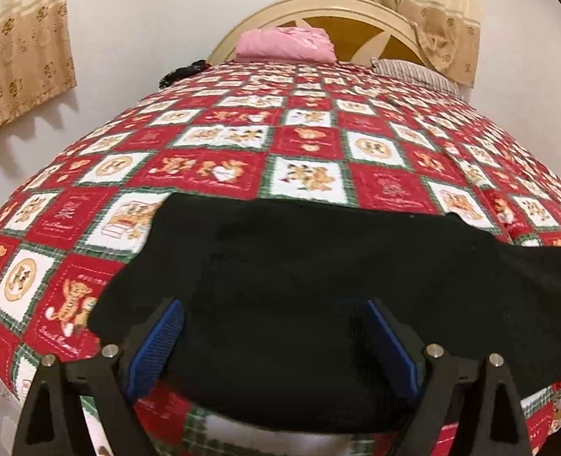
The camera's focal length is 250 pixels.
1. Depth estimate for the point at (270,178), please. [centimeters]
24.6 centimeters
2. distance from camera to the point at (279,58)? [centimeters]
112.1 centimeters
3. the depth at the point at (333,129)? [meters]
0.345 meters
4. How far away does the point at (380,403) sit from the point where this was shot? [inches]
3.5 inches
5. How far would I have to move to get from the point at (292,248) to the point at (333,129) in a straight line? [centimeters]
26.3 centimeters
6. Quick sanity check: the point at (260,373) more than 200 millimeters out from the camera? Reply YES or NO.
NO
